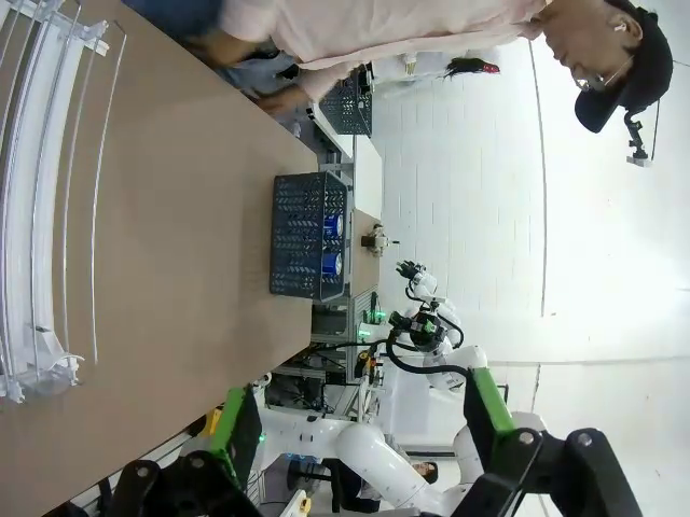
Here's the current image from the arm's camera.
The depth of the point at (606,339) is 377 centimeters.
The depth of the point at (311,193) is 82 centimeters.
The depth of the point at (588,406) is 385 centimeters.
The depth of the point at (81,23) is 30 centimeters.
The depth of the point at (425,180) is 413 centimeters.
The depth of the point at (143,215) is 46 centimeters.
